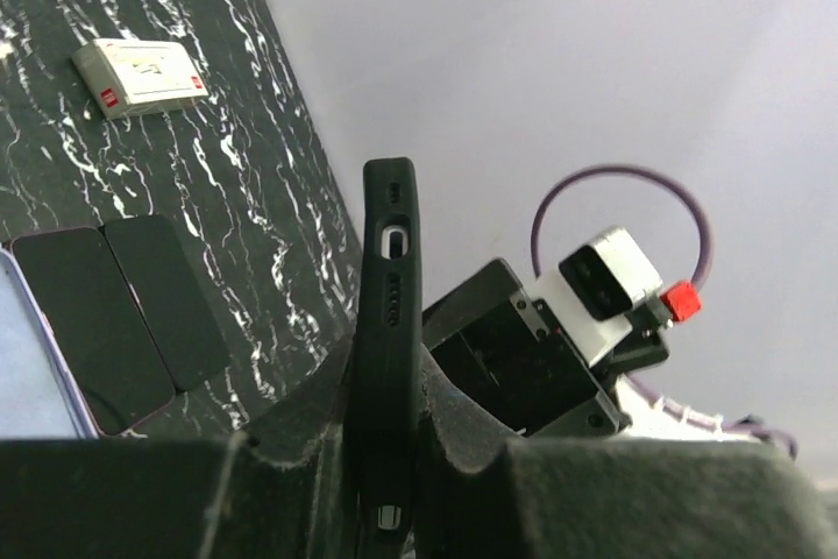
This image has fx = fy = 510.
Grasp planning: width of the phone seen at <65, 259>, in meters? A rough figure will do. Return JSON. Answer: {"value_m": 0.06}
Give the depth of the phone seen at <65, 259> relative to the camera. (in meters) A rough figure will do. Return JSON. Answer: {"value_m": 0.34}
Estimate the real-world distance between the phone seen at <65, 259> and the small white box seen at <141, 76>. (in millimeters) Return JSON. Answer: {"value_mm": 179}
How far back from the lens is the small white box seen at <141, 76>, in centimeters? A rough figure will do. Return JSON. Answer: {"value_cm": 43}
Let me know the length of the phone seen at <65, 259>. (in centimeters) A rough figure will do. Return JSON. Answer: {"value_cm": 15}
